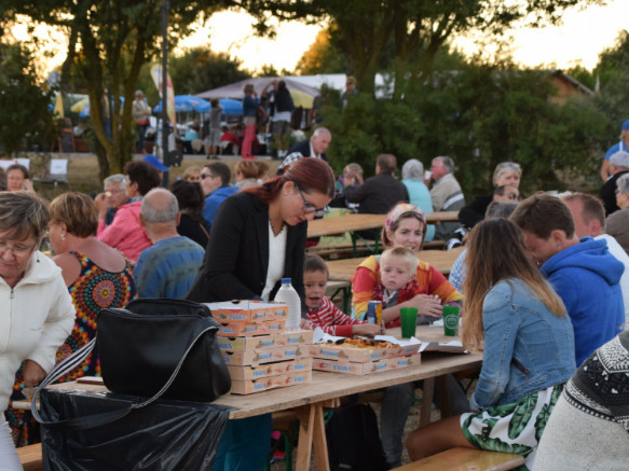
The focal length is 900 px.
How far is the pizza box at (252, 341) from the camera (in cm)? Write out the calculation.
Edges: (218, 344), (287, 341)
Real span ≈ 26.0 cm
Span in pixels = √((287 - 218)² + (344 - 341)²) = 69 px
Distance = focal length × real span / span in pixels = 900 × 26.0 / 69 = 339.1 cm
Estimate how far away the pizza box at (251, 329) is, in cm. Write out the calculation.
Edges: (218, 330), (284, 327)
Real span ≈ 24.8 cm
Span in pixels = √((284 - 218)² + (330 - 327)²) = 66 px
Distance = focal length × real span / span in pixels = 900 × 24.8 / 66 = 338.2 cm
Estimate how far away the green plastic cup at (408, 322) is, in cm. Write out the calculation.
Edges: (408, 307), (408, 338)
Real span ≈ 15.9 cm
Span in pixels = 338 - 307 = 31 px
Distance = focal length × real span / span in pixels = 900 × 15.9 / 31 = 461.6 cm
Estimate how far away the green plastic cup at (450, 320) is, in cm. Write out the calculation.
Edges: (451, 304), (451, 336)
Real span ≈ 17.1 cm
Span in pixels = 336 - 304 = 32 px
Distance = focal length × real span / span in pixels = 900 × 17.1 / 32 = 480.9 cm
